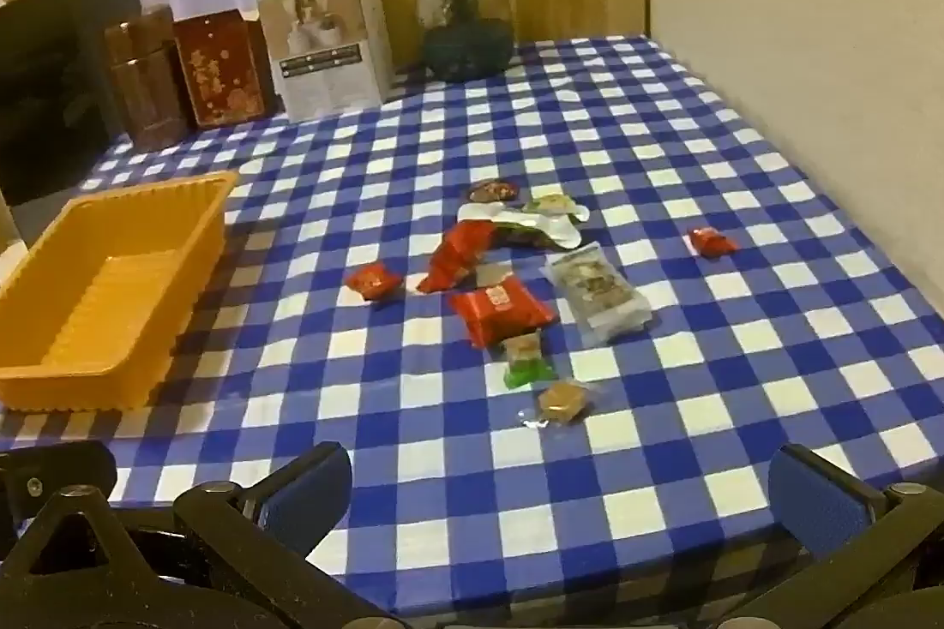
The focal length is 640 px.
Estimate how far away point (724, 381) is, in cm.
38.3
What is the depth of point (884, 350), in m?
0.391
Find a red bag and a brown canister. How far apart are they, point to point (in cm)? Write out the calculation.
Red bag: pixel (502, 310), depth: about 41.8 cm
Brown canister: pixel (144, 63), depth: about 70.3 cm
Gap across the image: about 62.3 cm
Depth gap = 70.3 - 41.8 = 28.5 cm
Distance = sqrt(gap across the image^2 + depth gap^2) = sqrt(62.3^2 + 28.5^2) = 68.5 cm
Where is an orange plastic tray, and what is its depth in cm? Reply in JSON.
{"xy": [82, 326], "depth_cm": 47.2}
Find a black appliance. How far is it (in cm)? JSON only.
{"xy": [30, 63], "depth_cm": 77.8}
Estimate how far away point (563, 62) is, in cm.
86.1
